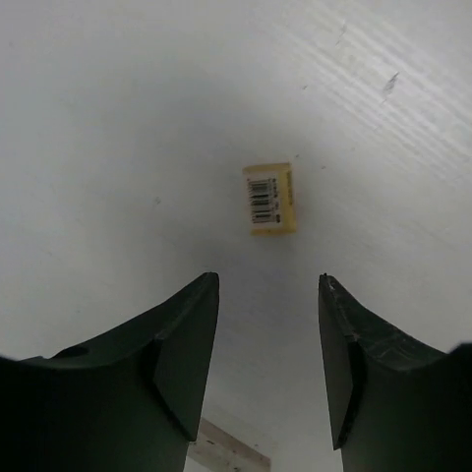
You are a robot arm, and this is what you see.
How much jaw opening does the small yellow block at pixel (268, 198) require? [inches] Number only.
0.8
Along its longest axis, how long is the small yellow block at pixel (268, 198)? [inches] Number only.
1.3
